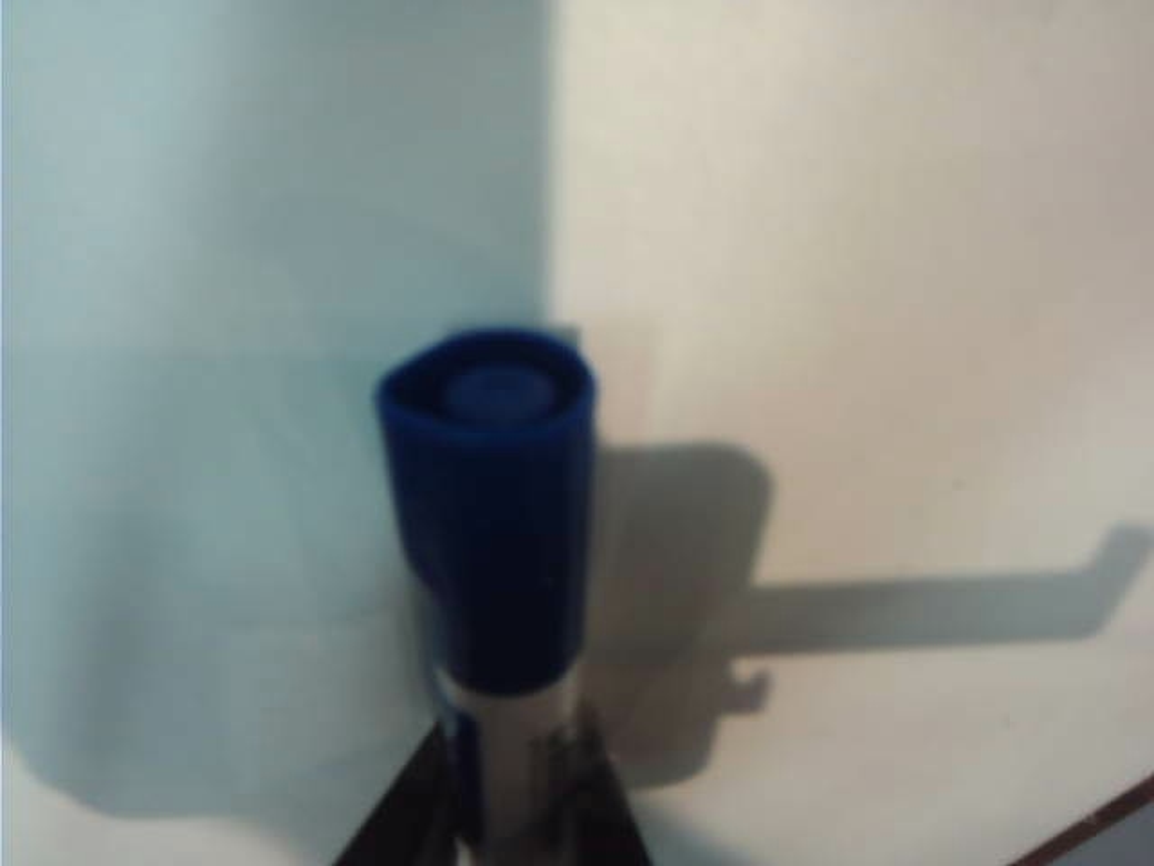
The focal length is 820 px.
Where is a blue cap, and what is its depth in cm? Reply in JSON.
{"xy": [487, 415], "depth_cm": 7.0}
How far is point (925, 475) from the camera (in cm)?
8.3
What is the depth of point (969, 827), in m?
0.133
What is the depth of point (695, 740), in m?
0.111
